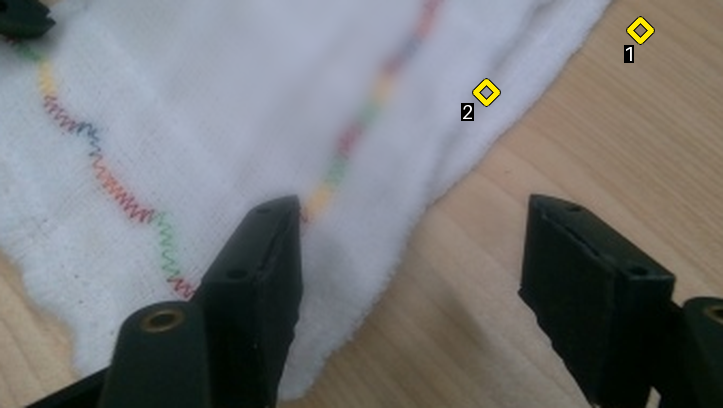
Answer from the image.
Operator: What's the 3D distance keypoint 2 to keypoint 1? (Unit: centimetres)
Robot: Approx. 7.3 centimetres.
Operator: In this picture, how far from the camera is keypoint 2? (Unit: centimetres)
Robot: Approx. 15.3 centimetres.
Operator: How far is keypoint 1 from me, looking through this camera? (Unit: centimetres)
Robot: Approx. 17.2 centimetres.
